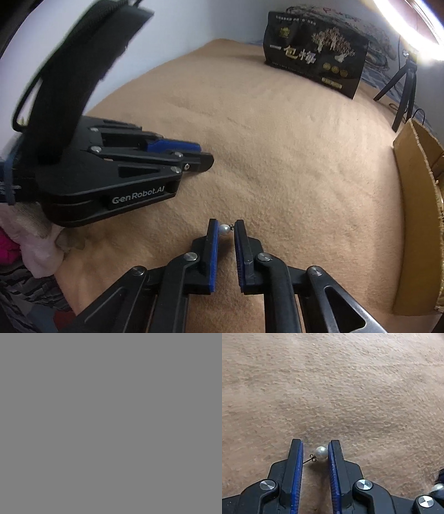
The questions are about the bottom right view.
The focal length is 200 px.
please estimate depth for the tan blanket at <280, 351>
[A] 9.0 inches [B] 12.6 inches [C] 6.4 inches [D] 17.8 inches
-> C
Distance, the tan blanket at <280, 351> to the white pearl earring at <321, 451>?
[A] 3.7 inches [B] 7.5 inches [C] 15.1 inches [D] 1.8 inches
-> A
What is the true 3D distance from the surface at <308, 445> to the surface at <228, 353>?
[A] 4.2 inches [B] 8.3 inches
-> A
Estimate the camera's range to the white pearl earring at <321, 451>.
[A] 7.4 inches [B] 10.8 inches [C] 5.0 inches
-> C
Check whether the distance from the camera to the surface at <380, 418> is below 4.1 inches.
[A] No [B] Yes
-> A
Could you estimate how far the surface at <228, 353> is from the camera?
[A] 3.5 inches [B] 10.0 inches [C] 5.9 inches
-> C
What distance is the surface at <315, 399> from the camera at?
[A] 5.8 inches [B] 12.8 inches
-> A
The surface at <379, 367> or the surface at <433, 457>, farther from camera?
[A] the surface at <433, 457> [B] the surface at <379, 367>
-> B
